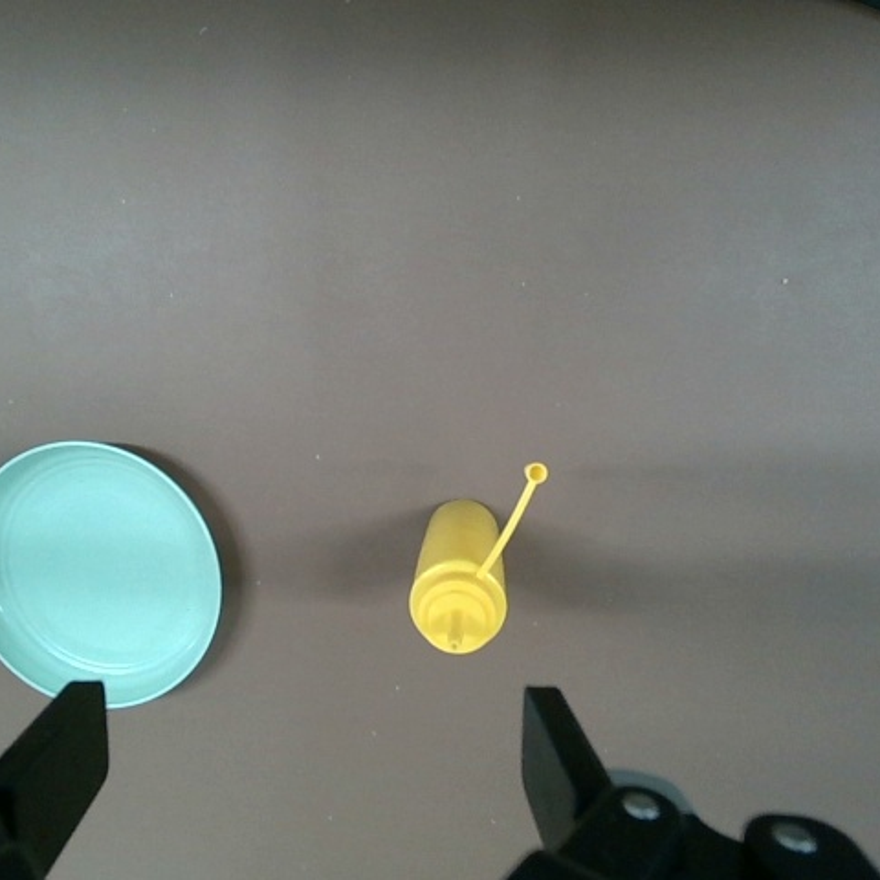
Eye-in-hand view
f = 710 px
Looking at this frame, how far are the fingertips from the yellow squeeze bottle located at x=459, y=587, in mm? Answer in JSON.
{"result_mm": 185}
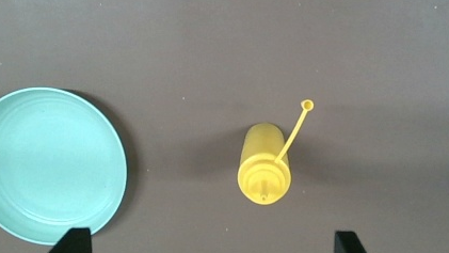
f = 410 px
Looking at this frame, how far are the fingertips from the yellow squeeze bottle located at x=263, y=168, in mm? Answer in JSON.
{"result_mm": 201}
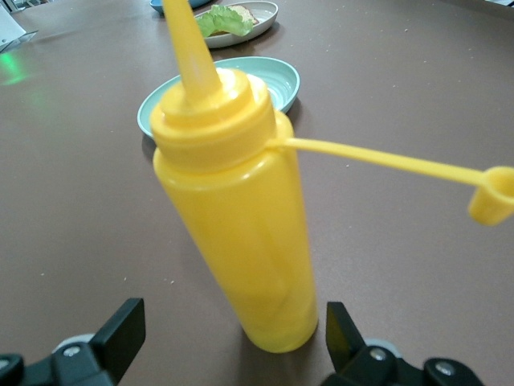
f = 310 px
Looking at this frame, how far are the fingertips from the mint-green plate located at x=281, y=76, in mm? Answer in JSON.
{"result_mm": 314}
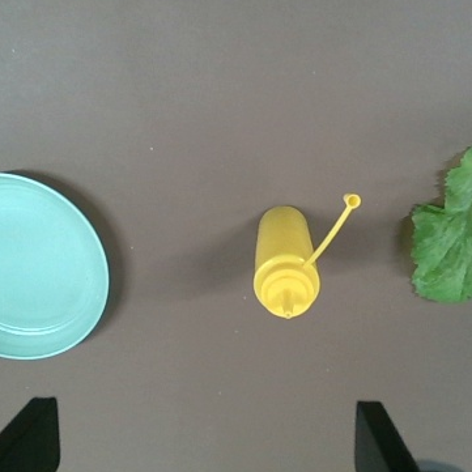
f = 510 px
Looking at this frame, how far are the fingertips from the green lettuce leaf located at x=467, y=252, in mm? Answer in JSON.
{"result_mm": 396}
